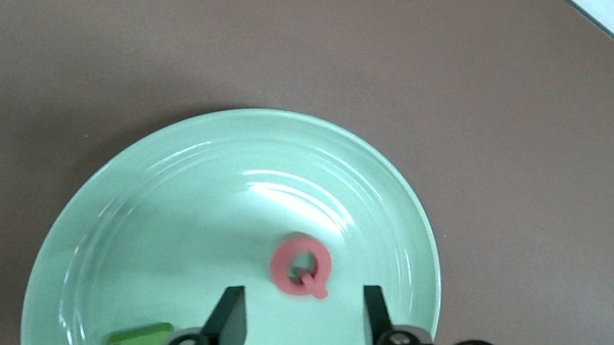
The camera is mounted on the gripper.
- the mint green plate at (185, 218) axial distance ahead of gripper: 0.033 m
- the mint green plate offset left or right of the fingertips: 0.059 m to the left
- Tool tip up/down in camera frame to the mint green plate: up
